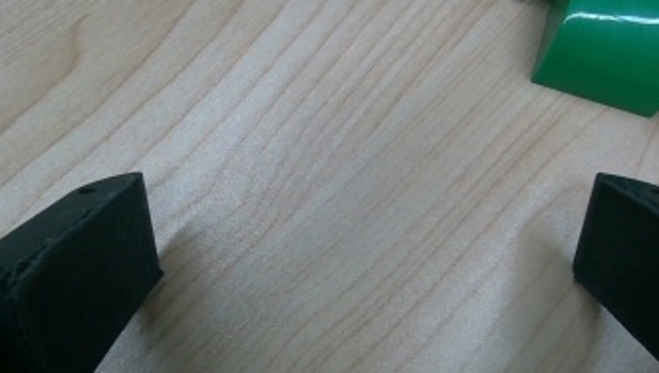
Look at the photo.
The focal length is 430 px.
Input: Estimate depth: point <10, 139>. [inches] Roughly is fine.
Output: I'd say 4 in.
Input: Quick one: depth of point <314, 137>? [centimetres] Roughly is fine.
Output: About 11 cm from the camera.
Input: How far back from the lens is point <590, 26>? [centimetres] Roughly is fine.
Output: Looks like 10 cm.
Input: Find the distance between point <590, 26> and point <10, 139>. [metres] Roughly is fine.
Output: About 0.14 m, straight-line.
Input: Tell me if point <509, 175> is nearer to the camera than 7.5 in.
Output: Yep.
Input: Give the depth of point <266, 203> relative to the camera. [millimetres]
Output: The depth is 102 mm.
